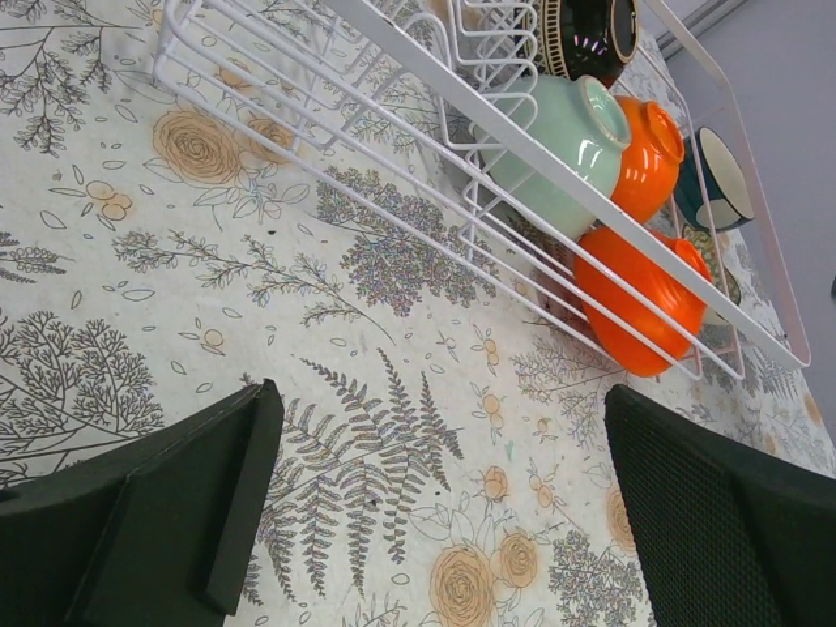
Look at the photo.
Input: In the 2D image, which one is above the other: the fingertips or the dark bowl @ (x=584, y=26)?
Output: the dark bowl @ (x=584, y=26)
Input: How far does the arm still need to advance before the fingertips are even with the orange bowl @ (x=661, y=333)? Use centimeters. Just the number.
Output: 14.6
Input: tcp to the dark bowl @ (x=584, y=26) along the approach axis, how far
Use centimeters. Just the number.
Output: 32.1
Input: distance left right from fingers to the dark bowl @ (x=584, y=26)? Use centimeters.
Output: right: 9.7
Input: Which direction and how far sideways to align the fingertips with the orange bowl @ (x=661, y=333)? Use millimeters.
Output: right: 142
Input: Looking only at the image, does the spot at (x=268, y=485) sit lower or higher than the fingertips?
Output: lower
